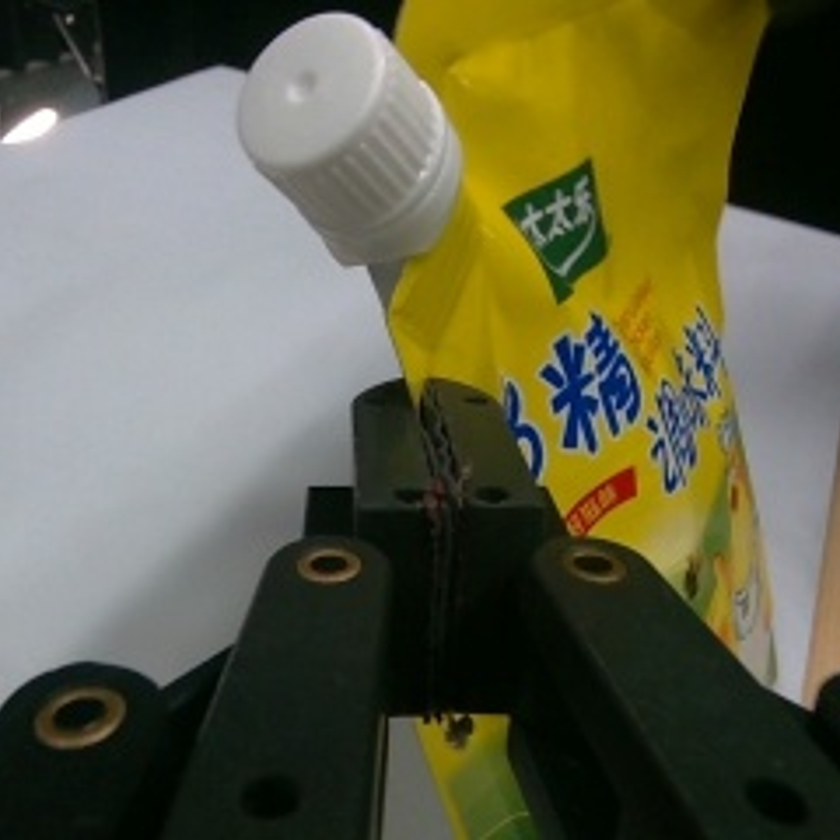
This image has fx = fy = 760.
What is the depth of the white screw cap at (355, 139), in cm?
9.6
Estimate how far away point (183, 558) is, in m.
0.247
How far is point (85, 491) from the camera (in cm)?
26.6
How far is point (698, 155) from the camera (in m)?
0.157
